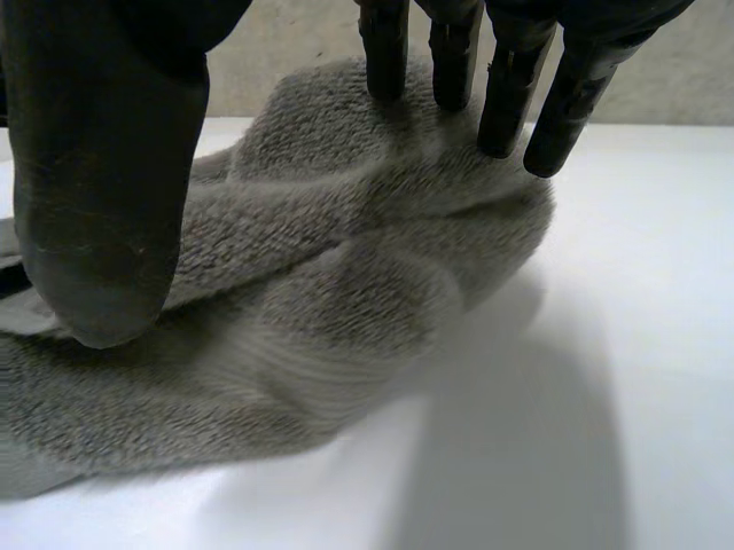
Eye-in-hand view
Estimate the camera's range to the point at (x=631, y=296). Give it in millimetres.
350mm

Is the point at (x=276, y=508) further back in the scene than the point at (x=686, y=358)? Reply YES or NO.
NO

For the log: distance between the point at (x=276, y=508) and the point at (x=680, y=454)? Give it in millimetres.
232mm

Range to the point at (x=445, y=424)? Give it in millimetres.
273mm

how far the point at (x=445, y=424) from the point at (x=631, y=296)
Give it in millimetres.
191mm

Which is closest to the camera between the point at (x=680, y=454) and the point at (x=633, y=140)?
the point at (x=680, y=454)

Estimate how far from the lens the point at (x=354, y=482) is. Give it in millimetres.
248mm

how far the point at (x=686, y=358) from the point at (x=633, y=140)
Give it in millimetres.
361mm

